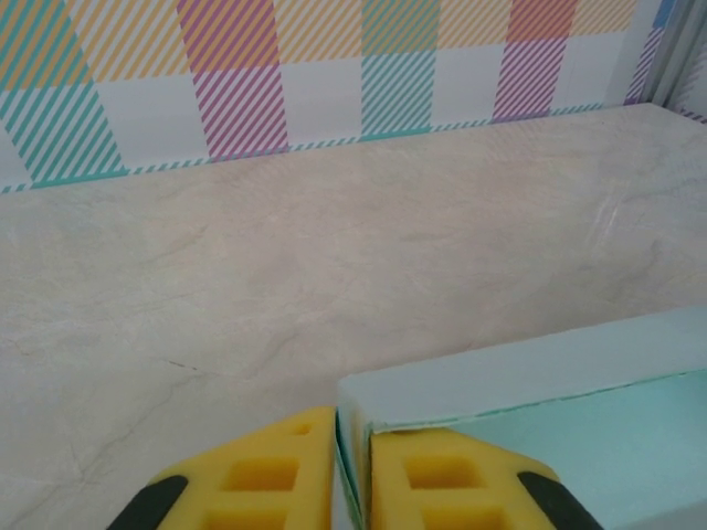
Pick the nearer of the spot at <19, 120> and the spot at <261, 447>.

the spot at <261, 447>

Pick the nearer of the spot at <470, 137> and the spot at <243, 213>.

the spot at <243, 213>

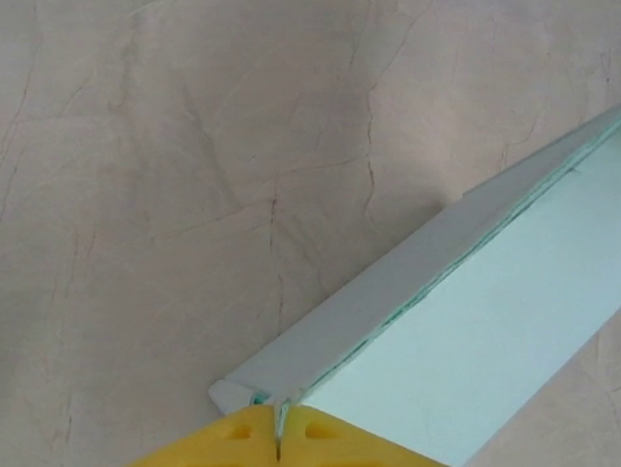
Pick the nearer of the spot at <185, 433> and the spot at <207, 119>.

the spot at <185, 433>

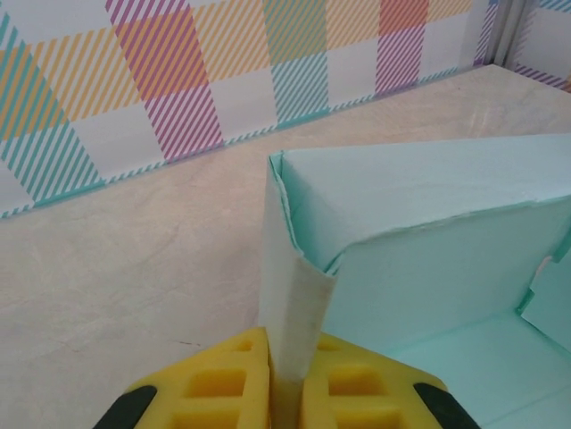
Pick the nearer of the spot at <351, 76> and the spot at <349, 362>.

the spot at <349, 362>

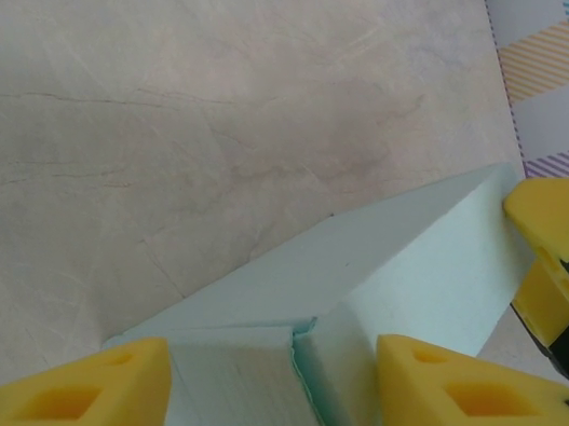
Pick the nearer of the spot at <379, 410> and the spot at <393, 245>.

the spot at <379, 410>

